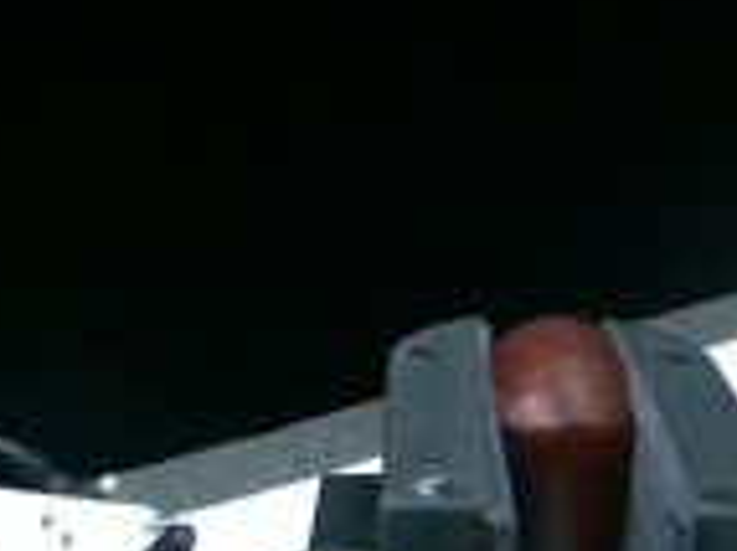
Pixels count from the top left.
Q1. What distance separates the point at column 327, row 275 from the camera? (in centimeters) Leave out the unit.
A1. 116.7

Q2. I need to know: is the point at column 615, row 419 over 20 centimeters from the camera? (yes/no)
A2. no

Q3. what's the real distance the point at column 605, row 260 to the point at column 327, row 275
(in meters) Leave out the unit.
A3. 0.320

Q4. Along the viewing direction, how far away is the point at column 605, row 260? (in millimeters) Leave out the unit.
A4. 1250

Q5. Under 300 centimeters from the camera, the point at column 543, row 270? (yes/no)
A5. yes

